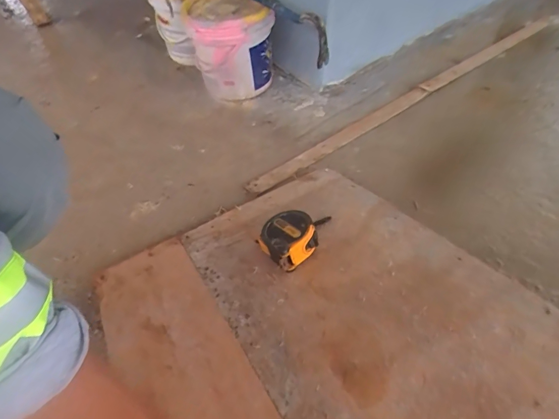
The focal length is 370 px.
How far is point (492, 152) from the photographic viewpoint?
0.798m

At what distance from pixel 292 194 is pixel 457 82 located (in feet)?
2.070

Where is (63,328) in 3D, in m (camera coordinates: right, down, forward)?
(-0.151, 0.084, 0.261)

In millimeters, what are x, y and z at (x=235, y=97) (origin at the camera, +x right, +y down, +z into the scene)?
(-105, -270, 890)

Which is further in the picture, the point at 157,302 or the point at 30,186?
the point at 157,302

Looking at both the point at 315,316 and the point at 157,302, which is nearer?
the point at 315,316

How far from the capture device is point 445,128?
0.890 meters

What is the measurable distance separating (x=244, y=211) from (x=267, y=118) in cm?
31.5

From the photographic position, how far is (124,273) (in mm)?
571

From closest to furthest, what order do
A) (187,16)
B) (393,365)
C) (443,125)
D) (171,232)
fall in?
1. (393,365)
2. (171,232)
3. (187,16)
4. (443,125)

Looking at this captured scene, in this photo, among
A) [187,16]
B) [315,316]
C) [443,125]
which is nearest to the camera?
[315,316]

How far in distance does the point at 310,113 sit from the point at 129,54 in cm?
59.4

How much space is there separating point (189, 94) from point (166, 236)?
411mm

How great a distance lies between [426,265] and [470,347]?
0.118 m

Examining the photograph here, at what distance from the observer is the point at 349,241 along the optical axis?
0.548m

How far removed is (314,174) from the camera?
715mm

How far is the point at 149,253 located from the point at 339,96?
589 millimetres

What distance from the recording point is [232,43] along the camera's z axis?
74.4 centimetres

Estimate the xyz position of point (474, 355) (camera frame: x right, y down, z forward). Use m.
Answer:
(0.200, 0.150, 0.378)

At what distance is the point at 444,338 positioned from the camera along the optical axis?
1.305ft

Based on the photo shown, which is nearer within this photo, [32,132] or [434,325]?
[32,132]

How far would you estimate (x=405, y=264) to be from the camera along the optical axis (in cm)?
48.8

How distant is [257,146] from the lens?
2.601 feet
